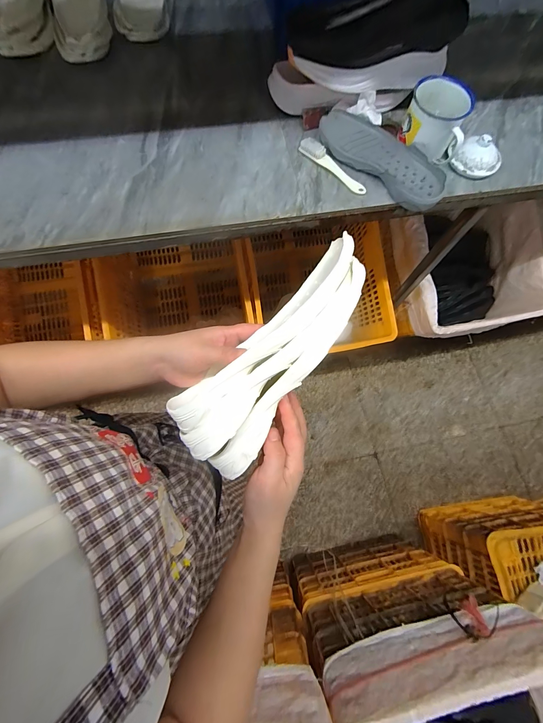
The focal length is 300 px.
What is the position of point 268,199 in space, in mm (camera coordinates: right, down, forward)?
(-5, -306, 561)

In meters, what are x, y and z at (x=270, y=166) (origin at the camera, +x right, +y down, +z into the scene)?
(-0.002, -0.381, 0.581)

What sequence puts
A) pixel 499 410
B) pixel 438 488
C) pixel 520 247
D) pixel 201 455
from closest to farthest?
pixel 201 455, pixel 520 247, pixel 438 488, pixel 499 410

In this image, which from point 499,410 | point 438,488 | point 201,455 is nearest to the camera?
point 201,455

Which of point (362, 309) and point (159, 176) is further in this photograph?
point (362, 309)

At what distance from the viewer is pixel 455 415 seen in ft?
4.552

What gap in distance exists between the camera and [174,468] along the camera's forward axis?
17.32 inches

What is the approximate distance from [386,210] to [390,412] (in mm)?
993

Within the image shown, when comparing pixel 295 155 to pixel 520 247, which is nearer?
pixel 295 155

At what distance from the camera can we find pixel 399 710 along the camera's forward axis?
44.2cm

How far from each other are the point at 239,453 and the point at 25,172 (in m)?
0.677

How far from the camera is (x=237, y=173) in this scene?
57.2 centimetres

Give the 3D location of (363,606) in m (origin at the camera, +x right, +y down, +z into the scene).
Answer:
(0.243, 0.644, 0.783)

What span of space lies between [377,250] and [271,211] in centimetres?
60.3

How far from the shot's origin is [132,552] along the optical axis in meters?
0.224

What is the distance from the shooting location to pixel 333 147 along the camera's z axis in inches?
23.82

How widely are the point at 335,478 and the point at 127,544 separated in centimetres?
118.4

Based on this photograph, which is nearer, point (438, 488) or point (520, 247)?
point (520, 247)

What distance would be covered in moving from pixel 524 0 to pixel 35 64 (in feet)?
4.357

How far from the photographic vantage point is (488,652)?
523 millimetres

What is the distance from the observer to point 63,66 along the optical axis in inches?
27.21

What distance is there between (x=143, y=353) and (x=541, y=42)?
4.419ft

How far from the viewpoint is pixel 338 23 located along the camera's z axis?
52.9 centimetres
